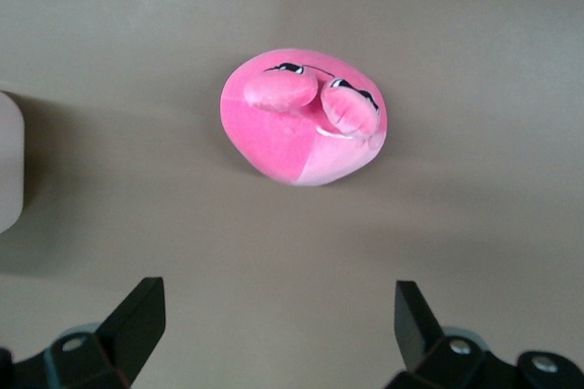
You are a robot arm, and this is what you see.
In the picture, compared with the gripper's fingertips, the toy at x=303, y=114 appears higher.
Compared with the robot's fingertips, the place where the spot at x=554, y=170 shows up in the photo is higher.
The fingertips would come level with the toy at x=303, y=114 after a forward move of 0.202 metres.
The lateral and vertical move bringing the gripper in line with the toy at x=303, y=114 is 0.007 metres right and 0.066 metres up.
